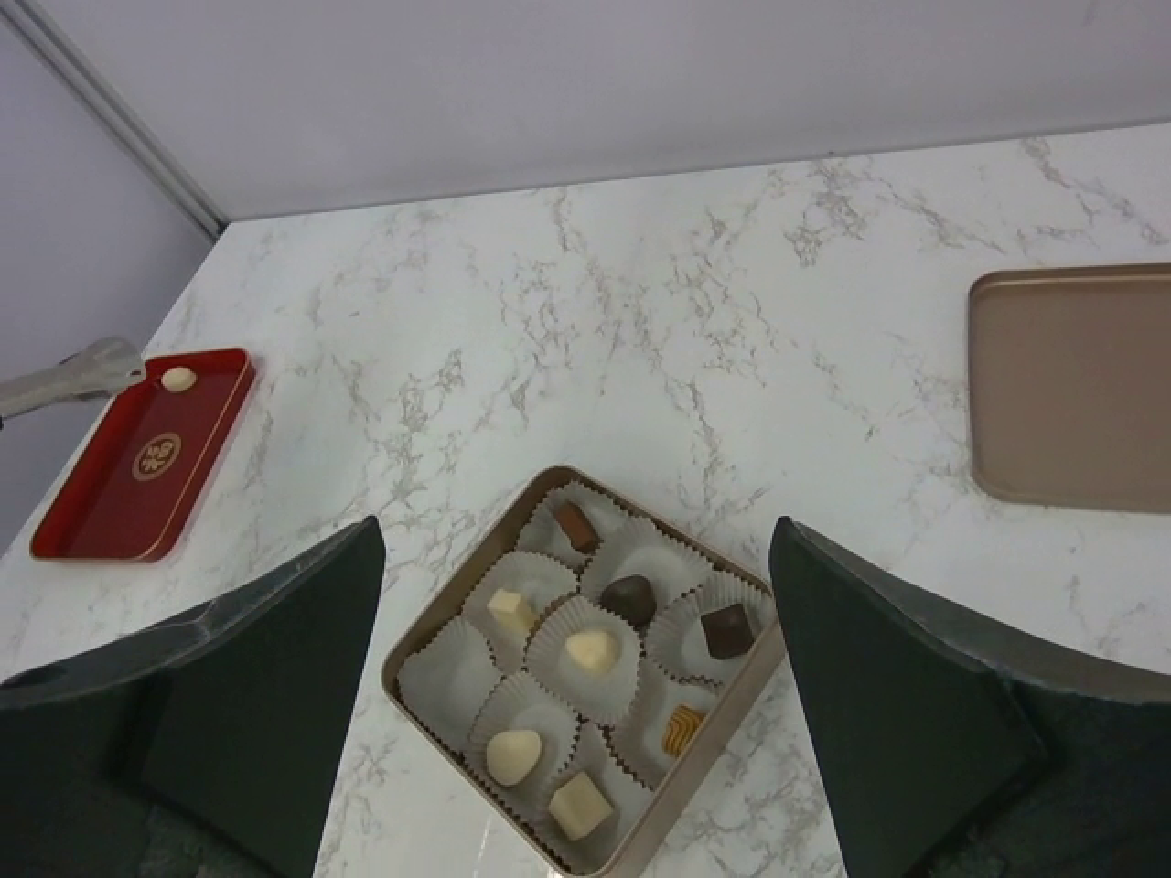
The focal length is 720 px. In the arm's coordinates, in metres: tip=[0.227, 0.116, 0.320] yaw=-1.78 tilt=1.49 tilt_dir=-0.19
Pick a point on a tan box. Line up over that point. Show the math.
Tan box: at (635, 849)
Going straight down, the gripper lands at: (756, 792)
Gap right in the image ≈ -0.059 m
Gap up in the image ≈ -0.029 m
Image right, in the arm's axes = (cos(yaw), sin(yaw)) = (cos(-1.78), sin(-1.78)) = (-0.208, -0.978)
Image up, in the arm's axes = (-sin(yaw), cos(yaw)) = (0.978, -0.208)
Move = gap right × image right + gap up × image up = -0.059 × (-0.208, -0.978) + (-0.029) × (0.978, -0.208) = (-0.016, 0.064) m
New position = tip + move = (0.227, 0.116) + (-0.016, 0.064) = (0.211, 0.180) m
Distance to move = √((-0.016)² + 0.064²) = 0.066 m
Lined up before the move (within 0.02 m)? 0.066 ≥ 0.02, so no
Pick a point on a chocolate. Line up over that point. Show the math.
Chocolate: at (729, 635)
Going straight down, the gripper lands at: (756, 792)
Gap right in the image ≈ -0.002 m
Gap up in the image ≈ 0.081 m
Image right, in the arm's axes = (cos(yaw), sin(yaw)) = (cos(-1.78), sin(-1.78)) = (-0.208, -0.978)
Image up, in the arm's axes = (-sin(yaw), cos(yaw)) = (0.978, -0.208)
Move = gap right × image right + gap up × image up = -0.002 × (-0.208, -0.978) + 0.081 × (0.978, -0.208) = (0.080, -0.015) m
New position = tip + move = (0.227, 0.116) + (0.080, -0.015) = (0.307, 0.101) m
Distance to move = √(0.080² + (-0.015)²) = 0.081 m
Lined up before the move (within 0.02 m)? 0.081 ≥ 0.02, so no
